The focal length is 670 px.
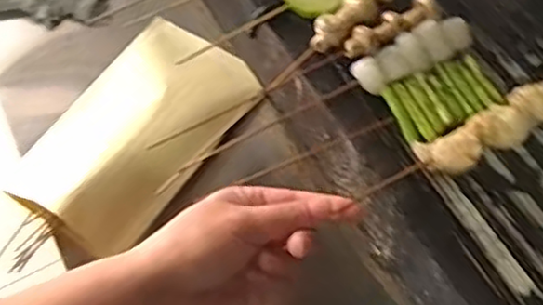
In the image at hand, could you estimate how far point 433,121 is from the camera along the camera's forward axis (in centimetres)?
46.7

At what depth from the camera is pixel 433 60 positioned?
489mm

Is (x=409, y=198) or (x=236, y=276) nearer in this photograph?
(x=236, y=276)

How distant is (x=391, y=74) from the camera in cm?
48.1

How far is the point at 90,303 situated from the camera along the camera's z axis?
0.378 meters

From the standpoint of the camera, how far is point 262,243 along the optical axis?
39.4 cm

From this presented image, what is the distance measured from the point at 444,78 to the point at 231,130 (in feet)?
0.781

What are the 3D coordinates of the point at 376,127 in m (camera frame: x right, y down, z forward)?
(0.074, -0.018, 0.470)

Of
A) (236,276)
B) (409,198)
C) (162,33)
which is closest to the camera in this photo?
(236,276)

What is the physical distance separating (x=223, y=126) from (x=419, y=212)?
0.247 m

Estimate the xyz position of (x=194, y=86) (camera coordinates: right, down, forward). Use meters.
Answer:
(-0.076, -0.066, 0.656)

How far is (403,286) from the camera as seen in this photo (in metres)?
0.561

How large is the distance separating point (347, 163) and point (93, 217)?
231 mm

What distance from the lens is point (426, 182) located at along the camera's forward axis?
0.459 meters

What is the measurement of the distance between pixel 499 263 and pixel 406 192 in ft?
0.245

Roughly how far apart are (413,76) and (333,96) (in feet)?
0.197

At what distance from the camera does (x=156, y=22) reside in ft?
2.260

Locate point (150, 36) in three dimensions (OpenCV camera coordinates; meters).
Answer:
(-0.128, -0.123, 0.698)

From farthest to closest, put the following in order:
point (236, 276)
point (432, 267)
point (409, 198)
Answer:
1. point (432, 267)
2. point (409, 198)
3. point (236, 276)

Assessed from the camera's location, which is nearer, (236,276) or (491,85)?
(236,276)

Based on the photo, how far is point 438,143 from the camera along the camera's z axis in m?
0.435

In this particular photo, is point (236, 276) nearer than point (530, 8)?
Yes

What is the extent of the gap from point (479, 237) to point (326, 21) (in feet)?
0.613
